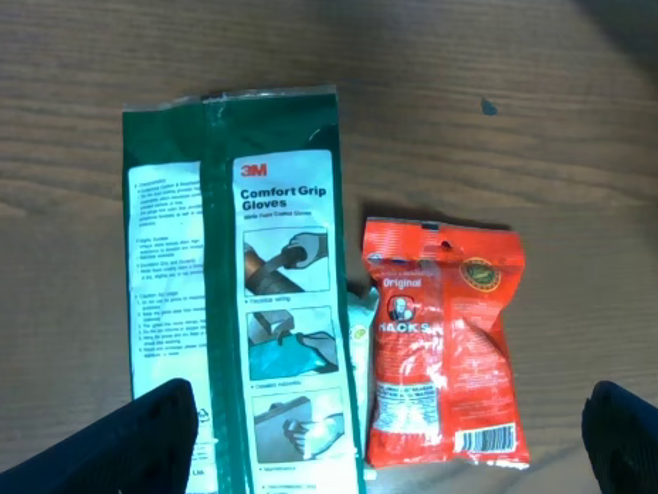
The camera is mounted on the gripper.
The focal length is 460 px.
### With x set to the green packet @ [231, 156]'s center column, would img[:, :x] contain the red snack packet @ [445, 269]'s center? Format: JSON
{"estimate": "no"}

### In the camera image, which way should you move to go from the red snack packet @ [445, 269] toward the green packet @ [231, 156], left or right? Format: JSON
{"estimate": "left"}

